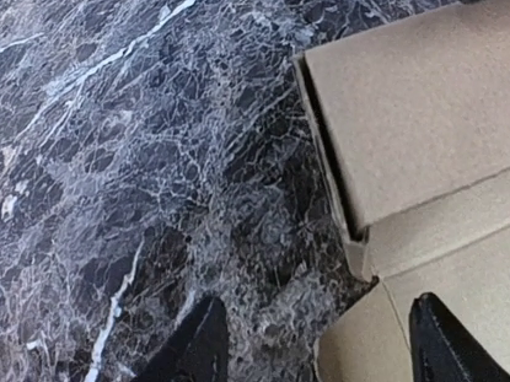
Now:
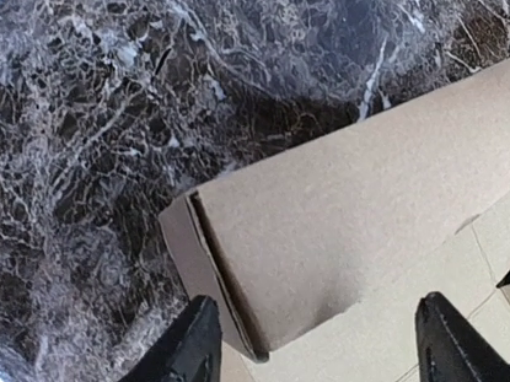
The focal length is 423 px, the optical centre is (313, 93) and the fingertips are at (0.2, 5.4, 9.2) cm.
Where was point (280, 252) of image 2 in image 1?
[391, 109]
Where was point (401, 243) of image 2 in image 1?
out of view
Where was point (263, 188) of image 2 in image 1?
[375, 48]
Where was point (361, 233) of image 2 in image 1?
[498, 95]
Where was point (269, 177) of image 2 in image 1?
[382, 37]
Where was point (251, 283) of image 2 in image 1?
[349, 137]
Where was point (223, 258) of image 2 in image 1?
[323, 114]
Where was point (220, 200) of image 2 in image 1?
[327, 60]
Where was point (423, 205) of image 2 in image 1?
out of view
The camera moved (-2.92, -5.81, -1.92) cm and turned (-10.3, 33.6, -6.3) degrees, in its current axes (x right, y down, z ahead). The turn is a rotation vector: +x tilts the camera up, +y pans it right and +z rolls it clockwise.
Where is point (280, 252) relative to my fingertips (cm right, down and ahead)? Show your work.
Match in image 1: (391, 109)
Lens distortion: small
With the camera's turn undone = (391, 109) rotated by (10.3, -33.6, 6.3) degrees = (134, 23)
Shift in y = 23 - 252 = -229 px
Pixels from centre = 23 - 93 = -70 px
Depth = (focal length * move down - pixels from centre * move ahead) / shift = (423 * (-5.81) - (-70) * (-1.92)) / (-229) = (-2457.63 - 134.4) / (-229) = -2592.03 / (-229) = 11.3 cm
Right of the camera ≈ -0.9 cm
Down from the camera ≈ 4.5 cm
Offset = (right, down, depth) - fingertips = (-0.9, 4.5, 11.3) - (0.2, 5.4, 9.2) = (-1.1, -0.9, 2.1) cm
Between the fingers? no
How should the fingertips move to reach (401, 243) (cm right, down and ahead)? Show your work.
Match in image 1: out of view, so can't triangulate
Depth by eye ≈ 12.4 cm
Right of the camera ≈ 2.7 cm
Down from the camera ≈ 4.7 cm
Offset = (right, down, depth) - fingertips = (2.7, 4.7, 12.4) - (0.2, 5.4, 9.2) = (2.5, -0.7, 3.2) cm
Between the fingers? no
